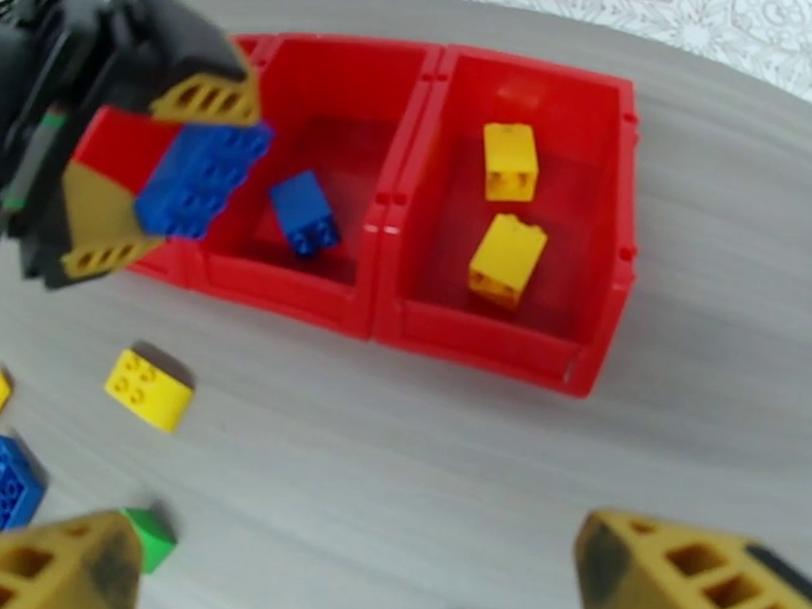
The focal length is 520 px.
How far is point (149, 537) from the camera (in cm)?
25.8
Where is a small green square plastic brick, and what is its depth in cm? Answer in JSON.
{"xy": [157, 537], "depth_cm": 26.4}
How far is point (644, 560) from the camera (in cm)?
6.6
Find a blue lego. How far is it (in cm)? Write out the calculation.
Position in the image: (304, 214)
Opposite edges: (286, 180), (321, 248)
Size in the image = sqrt((321 - 286)^2 + (248 - 180)^2) = 76 px
Physical size: about 4.9 cm
Distance = focal length * physical size / size in the image = 520 * 4.9 / 76 = 33.5 cm
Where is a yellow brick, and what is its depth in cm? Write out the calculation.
Position in the image: (502, 263)
Opposite edges: (487, 297), (522, 224)
Size in the image = sqrt((522 - 487)^2 + (297 - 224)^2) = 81 px
Physical size: about 4.6 cm
Distance = focal length * physical size / size in the image = 520 * 4.6 / 81 = 29.5 cm
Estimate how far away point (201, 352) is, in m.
0.325
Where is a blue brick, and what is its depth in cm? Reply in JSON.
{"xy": [5, 491], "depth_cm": 29.0}
